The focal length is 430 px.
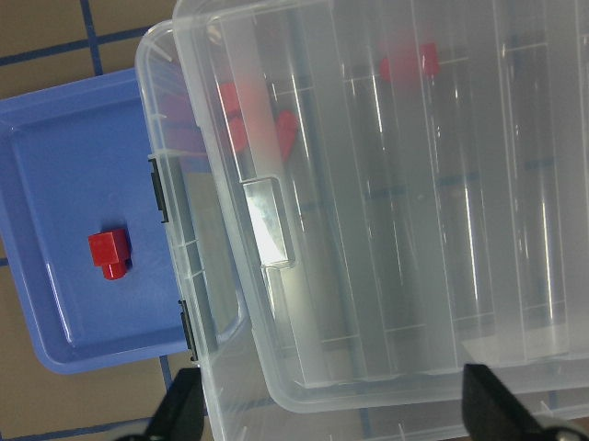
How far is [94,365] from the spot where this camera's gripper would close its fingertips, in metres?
0.450

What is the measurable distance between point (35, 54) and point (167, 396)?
1.720 ft

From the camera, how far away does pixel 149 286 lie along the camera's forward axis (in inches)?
20.67

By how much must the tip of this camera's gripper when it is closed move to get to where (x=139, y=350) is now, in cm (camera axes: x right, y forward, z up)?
(-20.1, 35.0, -9.6)

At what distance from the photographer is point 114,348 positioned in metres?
0.519

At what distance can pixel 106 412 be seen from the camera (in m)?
0.546

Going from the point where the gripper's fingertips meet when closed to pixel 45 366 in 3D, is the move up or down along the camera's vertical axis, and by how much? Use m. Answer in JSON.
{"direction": "down", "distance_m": 0.115}

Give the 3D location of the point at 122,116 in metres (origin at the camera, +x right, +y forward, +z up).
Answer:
(-0.206, 0.504, 0.125)

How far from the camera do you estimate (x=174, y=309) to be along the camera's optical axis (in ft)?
1.729

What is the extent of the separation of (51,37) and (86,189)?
182 mm

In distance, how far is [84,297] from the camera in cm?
52.8

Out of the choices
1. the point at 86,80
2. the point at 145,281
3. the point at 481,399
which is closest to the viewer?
the point at 481,399

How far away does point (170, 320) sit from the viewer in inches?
20.83

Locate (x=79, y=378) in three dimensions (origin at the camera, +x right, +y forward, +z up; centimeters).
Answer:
(-27.6, 54.1, -20.0)

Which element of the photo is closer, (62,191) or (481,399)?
(481,399)

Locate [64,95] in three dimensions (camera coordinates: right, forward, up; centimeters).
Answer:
(-26.2, 48.1, 14.4)

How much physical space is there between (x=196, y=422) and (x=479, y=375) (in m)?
0.091

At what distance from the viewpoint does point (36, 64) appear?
1.643ft

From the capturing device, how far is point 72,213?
0.518m

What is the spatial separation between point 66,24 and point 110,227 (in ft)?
0.795

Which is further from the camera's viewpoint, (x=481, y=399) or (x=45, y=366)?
(x=45, y=366)

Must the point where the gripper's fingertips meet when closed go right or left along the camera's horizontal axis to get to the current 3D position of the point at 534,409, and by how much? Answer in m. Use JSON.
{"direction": "right", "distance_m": 0.163}

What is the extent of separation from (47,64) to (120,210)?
19.0 centimetres

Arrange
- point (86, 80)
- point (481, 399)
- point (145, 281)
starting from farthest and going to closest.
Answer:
point (145, 281)
point (86, 80)
point (481, 399)

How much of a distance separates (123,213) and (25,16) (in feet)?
0.836

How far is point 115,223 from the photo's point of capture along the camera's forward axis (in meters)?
0.518
